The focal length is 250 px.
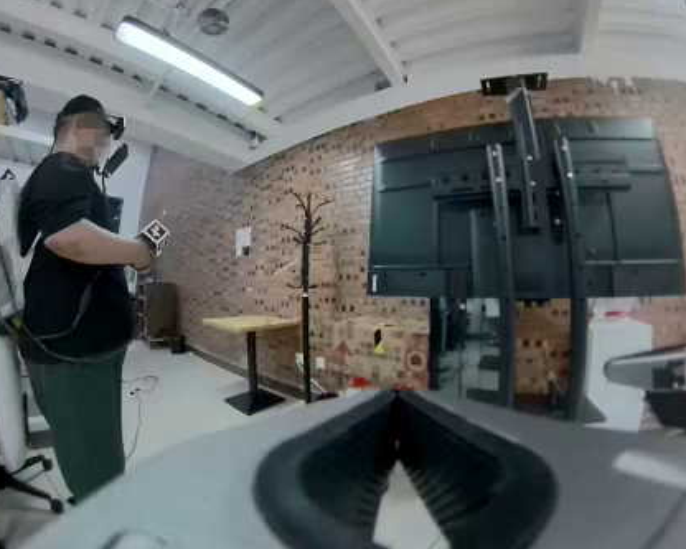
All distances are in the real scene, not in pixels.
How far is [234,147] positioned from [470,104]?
94.34 inches

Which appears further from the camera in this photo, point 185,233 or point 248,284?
point 185,233

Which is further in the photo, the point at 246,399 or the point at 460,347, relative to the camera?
the point at 246,399

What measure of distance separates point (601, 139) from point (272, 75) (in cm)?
237.0

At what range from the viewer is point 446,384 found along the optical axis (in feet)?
3.426

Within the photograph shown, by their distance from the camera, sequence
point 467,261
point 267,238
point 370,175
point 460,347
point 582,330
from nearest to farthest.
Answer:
point 582,330, point 467,261, point 460,347, point 370,175, point 267,238

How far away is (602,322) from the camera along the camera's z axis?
2.480ft

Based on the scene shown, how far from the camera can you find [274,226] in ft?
7.786

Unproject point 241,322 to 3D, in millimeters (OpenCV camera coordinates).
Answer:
(-801, 373, 1916)

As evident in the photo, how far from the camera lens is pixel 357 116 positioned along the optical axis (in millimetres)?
1898

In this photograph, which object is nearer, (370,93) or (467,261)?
(467,261)

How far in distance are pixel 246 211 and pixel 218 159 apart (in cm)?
71.7

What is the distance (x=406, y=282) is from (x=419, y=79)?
1.791 m

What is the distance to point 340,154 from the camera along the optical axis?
1.974 m

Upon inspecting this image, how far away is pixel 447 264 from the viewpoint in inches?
31.55

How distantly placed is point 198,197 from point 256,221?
159.1cm

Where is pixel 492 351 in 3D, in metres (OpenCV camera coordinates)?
(0.640, 0.346, 0.937)

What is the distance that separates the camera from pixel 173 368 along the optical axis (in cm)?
262.7

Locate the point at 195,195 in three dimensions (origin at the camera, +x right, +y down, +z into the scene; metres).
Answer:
(-2.238, -1.164, 3.465)

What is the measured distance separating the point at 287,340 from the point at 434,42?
2.697 metres

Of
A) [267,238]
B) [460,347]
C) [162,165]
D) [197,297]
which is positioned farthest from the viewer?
[162,165]

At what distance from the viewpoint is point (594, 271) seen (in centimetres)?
53.2

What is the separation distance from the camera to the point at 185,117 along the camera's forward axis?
204.6cm
